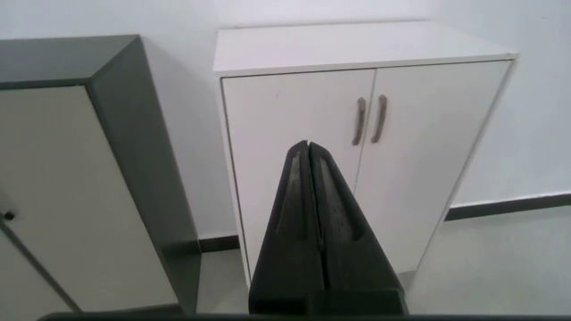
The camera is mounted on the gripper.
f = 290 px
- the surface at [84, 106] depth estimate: 438 mm.
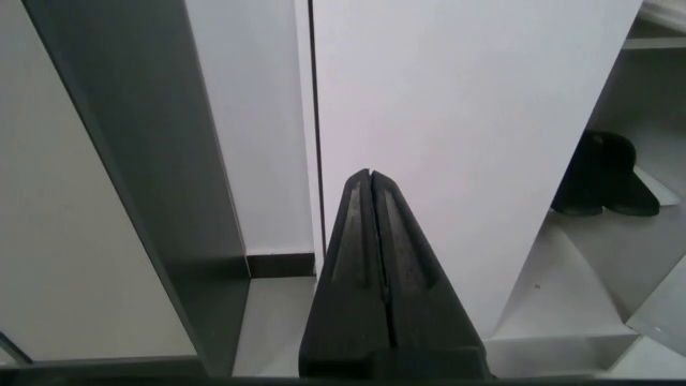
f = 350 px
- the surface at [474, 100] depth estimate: 296 mm.
